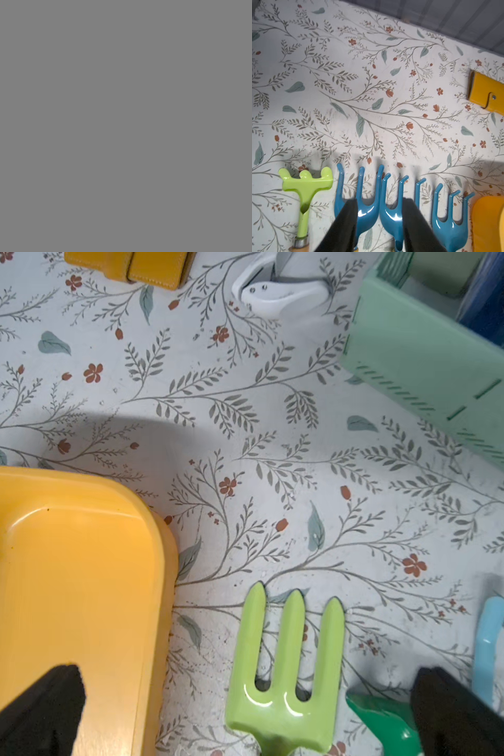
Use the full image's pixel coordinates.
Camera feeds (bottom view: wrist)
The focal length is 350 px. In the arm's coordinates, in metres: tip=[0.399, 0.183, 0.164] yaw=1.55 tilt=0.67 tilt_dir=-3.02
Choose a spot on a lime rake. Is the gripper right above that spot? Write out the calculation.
Lime rake: at (287, 698)
Where the gripper would land: (278, 608)
Offset right in the picture ≈ 0.006 m
Offset up in the picture ≈ -0.052 m
Picture right, in the arm's axes = (cos(yaw), sin(yaw)) = (cos(1.55), sin(1.55)) = (0.021, 1.000)
Picture up, in the arm's axes = (-sin(yaw), cos(yaw)) = (-1.000, 0.021)
Move = offset right * picture right + offset up * picture up = 0.006 * (0.021, 1.000) + (-0.052) * (-1.000, 0.021) = (0.052, 0.005) m
Target = tip + move = (0.399, 0.183) + (0.052, 0.005) = (0.451, 0.188) m
Length of the move = sqrt(0.052^2 + 0.005^2) = 0.052 m
Lined up (within 0.02 m)? 0.052 >= 0.02, so no
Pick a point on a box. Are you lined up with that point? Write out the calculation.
Box: at (25, 589)
Where the gripper would land: (278, 608)
Offset right in the picture ≈ -0.191 m
Offset up in the picture ≈ 0.010 m
Picture right, in the arm's axes = (cos(yaw), sin(yaw)) = (cos(1.55), sin(1.55)) = (0.021, 1.000)
Picture up, in the arm's axes = (-sin(yaw), cos(yaw)) = (-1.000, 0.021)
Move = offset right * picture right + offset up * picture up = -0.191 * (0.021, 1.000) + 0.010 * (-1.000, 0.021) = (-0.014, -0.191) m
Target = tip + move = (0.399, 0.183) + (-0.014, -0.191) = (0.385, -0.008) m
Length of the move = sqrt((-0.014)^2 + (-0.191)^2) = 0.192 m
Lined up (within 0.02 m)? 0.192 >= 0.02, so no
